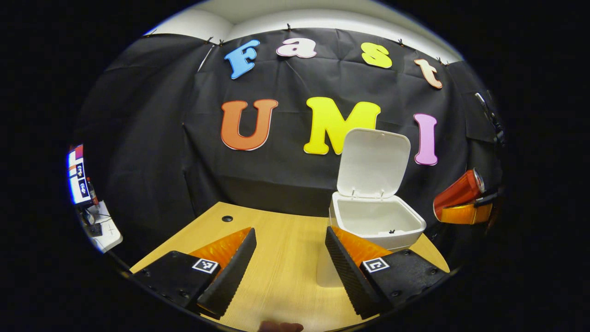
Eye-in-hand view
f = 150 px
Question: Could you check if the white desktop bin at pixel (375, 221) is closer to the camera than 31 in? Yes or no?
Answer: yes

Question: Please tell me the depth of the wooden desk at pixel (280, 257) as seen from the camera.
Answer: 15.1 in

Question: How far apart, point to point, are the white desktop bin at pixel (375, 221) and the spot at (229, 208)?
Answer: 24.6 in

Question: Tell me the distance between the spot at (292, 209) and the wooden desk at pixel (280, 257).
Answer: 12.0 in

